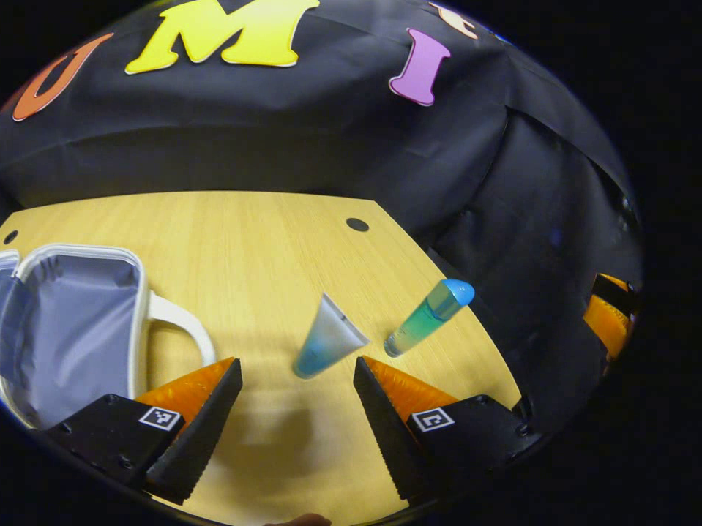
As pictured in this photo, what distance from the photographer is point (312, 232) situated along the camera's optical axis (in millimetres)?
425

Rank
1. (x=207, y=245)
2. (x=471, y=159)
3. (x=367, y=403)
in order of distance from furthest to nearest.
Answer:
(x=471, y=159) > (x=207, y=245) > (x=367, y=403)

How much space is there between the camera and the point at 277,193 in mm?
499

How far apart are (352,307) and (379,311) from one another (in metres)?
0.04

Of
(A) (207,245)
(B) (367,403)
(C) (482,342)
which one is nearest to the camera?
(B) (367,403)

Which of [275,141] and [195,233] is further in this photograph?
[275,141]

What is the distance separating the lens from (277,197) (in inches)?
19.05

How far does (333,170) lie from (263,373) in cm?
48.0

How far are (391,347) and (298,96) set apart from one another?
0.50 meters

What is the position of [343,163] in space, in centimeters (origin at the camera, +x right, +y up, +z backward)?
(-0.8, 26.0, -49.3)

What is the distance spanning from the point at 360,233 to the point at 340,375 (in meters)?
0.33

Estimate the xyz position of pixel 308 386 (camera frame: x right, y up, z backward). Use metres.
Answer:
(-0.039, -0.149, -0.211)

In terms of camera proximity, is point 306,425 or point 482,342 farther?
point 482,342

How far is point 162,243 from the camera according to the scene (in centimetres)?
26.8

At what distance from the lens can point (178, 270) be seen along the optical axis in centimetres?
25.1

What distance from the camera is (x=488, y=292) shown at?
722 millimetres

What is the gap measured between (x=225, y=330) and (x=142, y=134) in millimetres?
426

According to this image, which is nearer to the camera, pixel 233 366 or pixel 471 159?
pixel 233 366

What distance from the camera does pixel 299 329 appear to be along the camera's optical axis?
10.35 inches

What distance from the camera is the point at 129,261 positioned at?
0.16 meters

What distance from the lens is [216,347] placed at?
0.20 meters

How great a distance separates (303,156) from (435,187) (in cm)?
43.4

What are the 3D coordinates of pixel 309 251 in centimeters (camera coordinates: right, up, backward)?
(-6.9, 2.2, -38.1)
